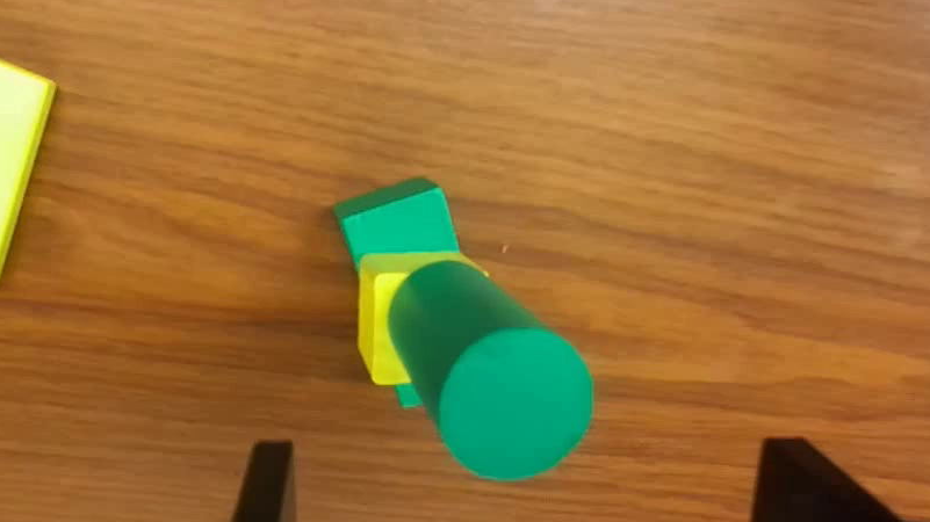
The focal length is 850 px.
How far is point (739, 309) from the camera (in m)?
0.280
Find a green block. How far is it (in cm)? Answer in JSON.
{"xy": [393, 220], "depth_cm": 22.8}
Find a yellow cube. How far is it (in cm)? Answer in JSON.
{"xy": [382, 267], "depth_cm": 21.1}
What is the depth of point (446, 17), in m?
0.241
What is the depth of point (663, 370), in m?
0.284
